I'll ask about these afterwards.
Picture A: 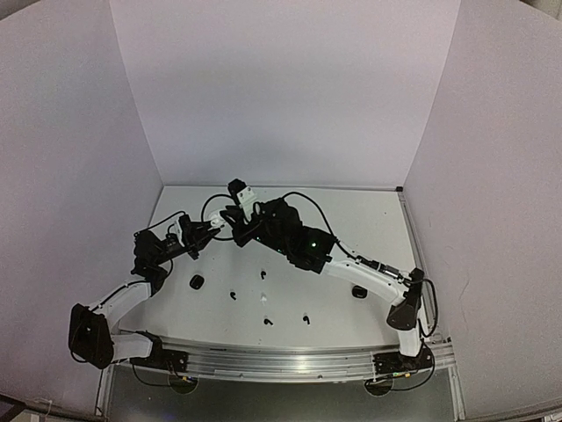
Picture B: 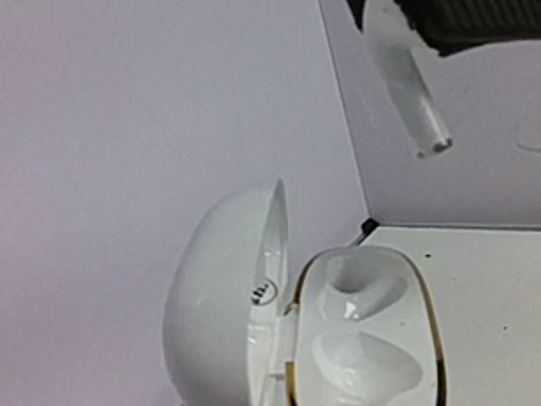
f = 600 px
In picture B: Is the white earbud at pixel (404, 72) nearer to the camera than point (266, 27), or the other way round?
The white earbud at pixel (404, 72)
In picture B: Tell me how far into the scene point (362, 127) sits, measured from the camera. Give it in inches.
37.9 inches
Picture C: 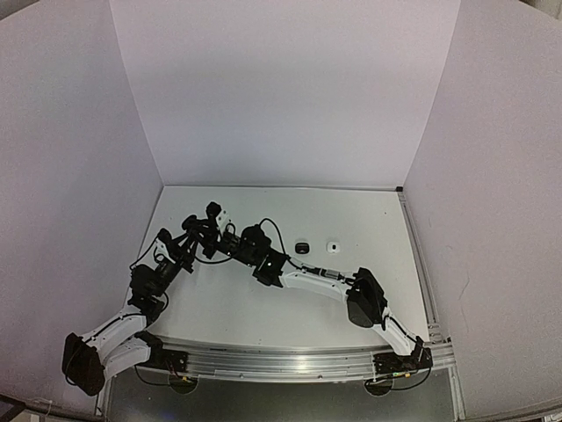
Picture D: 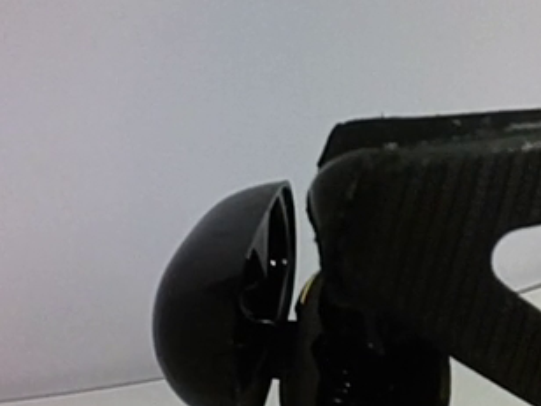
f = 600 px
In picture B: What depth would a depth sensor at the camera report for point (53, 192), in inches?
22.6 inches
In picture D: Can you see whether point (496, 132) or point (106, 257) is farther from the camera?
Point (106, 257)
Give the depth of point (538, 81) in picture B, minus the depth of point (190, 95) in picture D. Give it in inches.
6.9 inches
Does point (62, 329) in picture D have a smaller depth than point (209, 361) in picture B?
No
